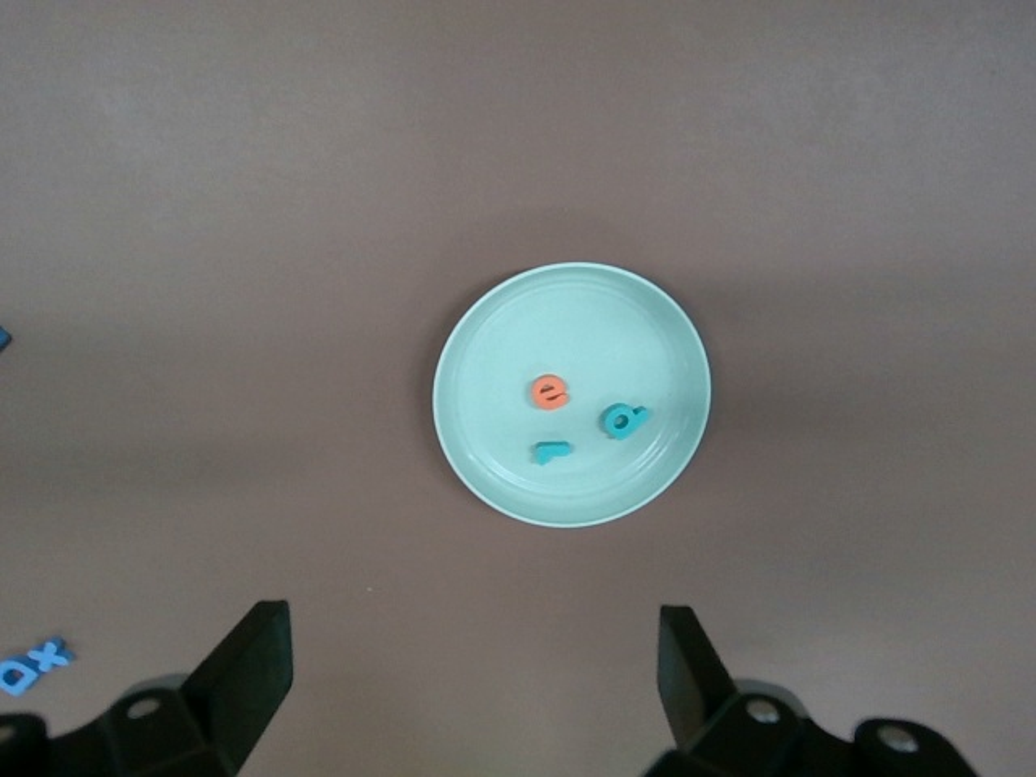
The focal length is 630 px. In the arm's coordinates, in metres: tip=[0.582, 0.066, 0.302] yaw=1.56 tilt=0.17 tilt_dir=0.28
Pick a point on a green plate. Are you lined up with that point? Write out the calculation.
Green plate: pixel (486, 365)
Where the gripper would land: (481, 360)
Error right in the picture ≈ 0.004 m
Error up in the picture ≈ -0.004 m
Picture right, in the arm's axes = (cos(yaw), sin(yaw)) = (cos(1.56), sin(1.56)) = (0.011, 1.000)
Picture up, in the arm's axes = (-sin(yaw), cos(yaw)) = (-1.000, 0.011)
Move = error right × picture right + error up × picture up = 0.004 × (0.011, 1.000) + (-0.004) × (-1.000, 0.011) = (0.004, 0.004) m
Goal = tip + move = (0.582, 0.066) + (0.004, 0.004) = (0.586, 0.070) m
Length of the move = √(0.004² + 0.004²) = 0.006 m
Lined up (within 0.02 m)? 0.006 < 0.02, so yes
